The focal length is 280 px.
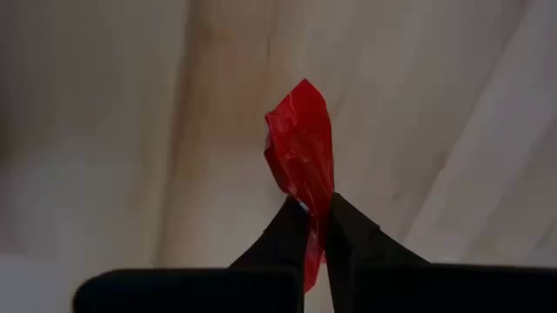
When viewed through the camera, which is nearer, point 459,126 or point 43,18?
point 43,18

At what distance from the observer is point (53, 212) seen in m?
0.131

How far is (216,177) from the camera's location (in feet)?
0.438

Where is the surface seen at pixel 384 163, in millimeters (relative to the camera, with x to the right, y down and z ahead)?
(52, 2, 141)

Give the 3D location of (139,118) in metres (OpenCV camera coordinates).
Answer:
(-0.059, -0.017, 0.118)

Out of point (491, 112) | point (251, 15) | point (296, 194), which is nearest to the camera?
point (296, 194)

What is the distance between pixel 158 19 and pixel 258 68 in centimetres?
4.1

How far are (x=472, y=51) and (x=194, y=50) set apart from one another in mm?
120

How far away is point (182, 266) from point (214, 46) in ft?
0.374

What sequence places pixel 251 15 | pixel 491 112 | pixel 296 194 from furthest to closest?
1. pixel 491 112
2. pixel 251 15
3. pixel 296 194

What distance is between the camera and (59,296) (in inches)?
5.92

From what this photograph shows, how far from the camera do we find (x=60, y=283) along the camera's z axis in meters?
0.147

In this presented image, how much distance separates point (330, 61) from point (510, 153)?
112 mm

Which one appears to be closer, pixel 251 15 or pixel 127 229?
pixel 251 15

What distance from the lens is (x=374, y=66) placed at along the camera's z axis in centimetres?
12.2

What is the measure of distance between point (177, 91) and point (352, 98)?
0.249ft

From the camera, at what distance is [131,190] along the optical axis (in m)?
0.131

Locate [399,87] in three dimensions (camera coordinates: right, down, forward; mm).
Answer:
(54, -32, 126)

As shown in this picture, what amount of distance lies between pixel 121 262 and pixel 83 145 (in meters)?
0.065

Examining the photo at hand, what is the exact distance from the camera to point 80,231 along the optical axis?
13.6cm

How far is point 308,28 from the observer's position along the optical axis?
112 millimetres

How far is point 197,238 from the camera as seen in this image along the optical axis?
146mm
